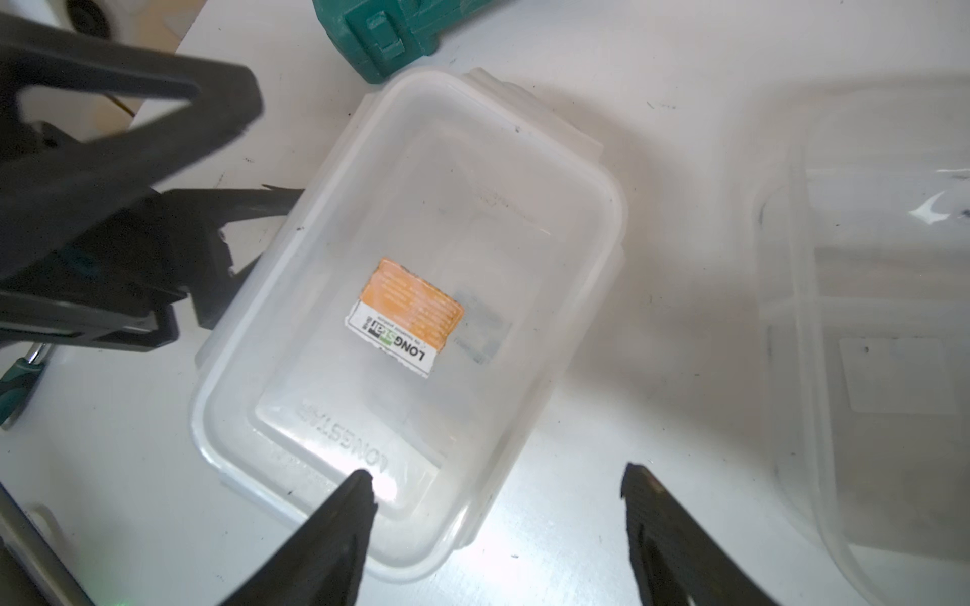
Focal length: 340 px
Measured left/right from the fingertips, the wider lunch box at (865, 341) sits 7.8 inches right.
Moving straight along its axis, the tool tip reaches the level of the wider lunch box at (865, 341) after 3.6 inches.
